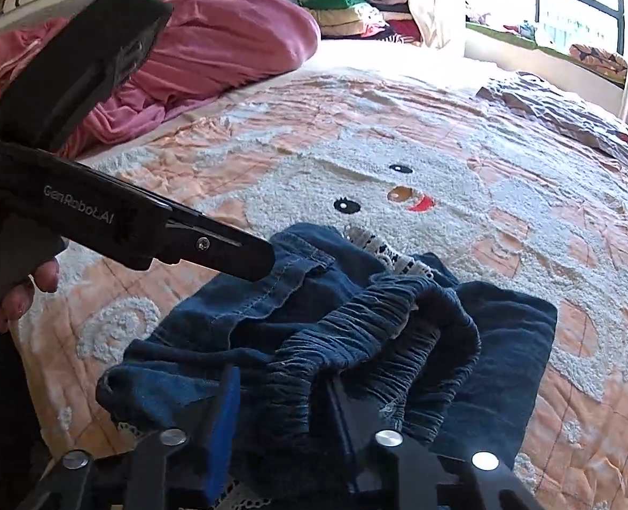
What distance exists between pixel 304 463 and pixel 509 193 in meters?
0.373

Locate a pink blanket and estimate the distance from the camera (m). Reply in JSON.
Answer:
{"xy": [225, 56], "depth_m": 0.719}

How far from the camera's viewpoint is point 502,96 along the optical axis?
2.199 feet

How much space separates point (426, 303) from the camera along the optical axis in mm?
130

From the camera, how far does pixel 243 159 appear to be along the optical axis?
1.386 ft

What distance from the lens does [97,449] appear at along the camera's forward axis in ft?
0.466

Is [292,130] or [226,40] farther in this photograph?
[226,40]

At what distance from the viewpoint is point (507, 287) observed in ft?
0.761

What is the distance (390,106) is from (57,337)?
0.641 metres

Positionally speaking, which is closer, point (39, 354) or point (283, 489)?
point (283, 489)

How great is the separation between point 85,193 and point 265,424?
9.9 cm

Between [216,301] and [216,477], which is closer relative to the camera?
[216,477]

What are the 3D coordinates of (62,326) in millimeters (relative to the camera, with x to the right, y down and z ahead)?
(-211, 54, 211)

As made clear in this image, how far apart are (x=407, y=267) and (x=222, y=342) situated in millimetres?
121

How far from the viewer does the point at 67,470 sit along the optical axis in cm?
4.7

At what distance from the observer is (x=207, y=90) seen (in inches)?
29.59

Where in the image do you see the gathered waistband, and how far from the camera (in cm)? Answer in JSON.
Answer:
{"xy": [379, 328], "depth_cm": 12.0}

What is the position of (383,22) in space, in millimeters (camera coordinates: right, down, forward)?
(510, -1590, 1781)

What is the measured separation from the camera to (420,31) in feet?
6.431
